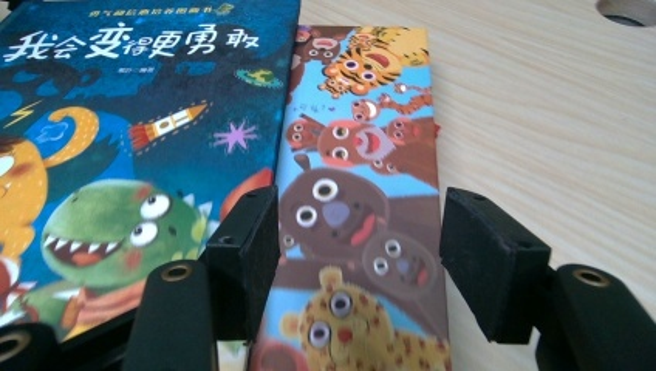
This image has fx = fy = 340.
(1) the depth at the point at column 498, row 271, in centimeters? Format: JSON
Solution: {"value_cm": 7}
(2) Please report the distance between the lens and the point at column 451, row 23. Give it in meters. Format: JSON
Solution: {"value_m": 0.28}
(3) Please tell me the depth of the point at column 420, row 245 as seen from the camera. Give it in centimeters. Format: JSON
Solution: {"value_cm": 14}
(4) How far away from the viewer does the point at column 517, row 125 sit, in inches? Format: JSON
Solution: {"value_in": 8}
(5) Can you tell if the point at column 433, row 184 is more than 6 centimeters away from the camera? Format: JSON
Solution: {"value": true}
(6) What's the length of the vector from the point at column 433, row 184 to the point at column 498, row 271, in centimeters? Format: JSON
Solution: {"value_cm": 9}
